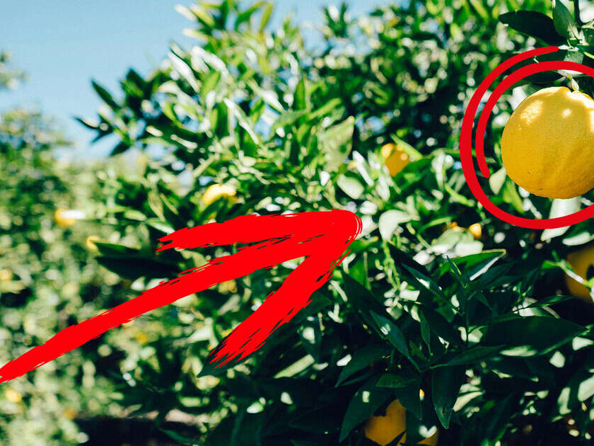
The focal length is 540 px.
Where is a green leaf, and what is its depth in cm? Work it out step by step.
Location: (530, 335)
Endpoints: (481, 338), (585, 330)
Size in the image = √((585 − 481)² + (338 − 330)²) = 104 px
Real size ≈ 7.5 cm
Distance = focal length × real size ÷ size in the image = 540 × 7.5 ÷ 104 = 38.9 cm
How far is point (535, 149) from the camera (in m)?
0.355
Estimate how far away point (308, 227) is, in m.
0.517
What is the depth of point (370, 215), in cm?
51.1
